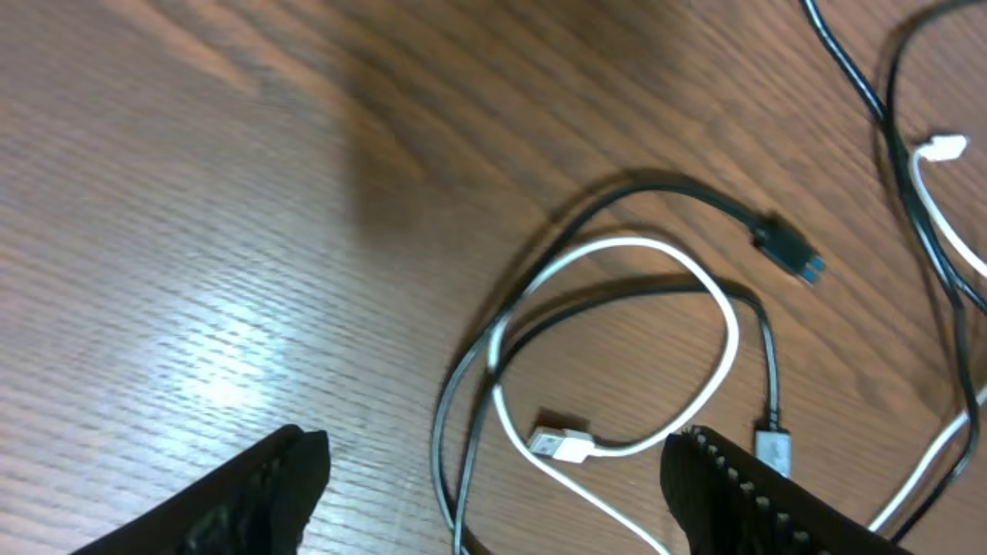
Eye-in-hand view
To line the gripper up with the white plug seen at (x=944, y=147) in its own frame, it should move 20.8 cm right and 2.6 cm up.
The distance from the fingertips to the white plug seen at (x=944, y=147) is 26.6 cm.
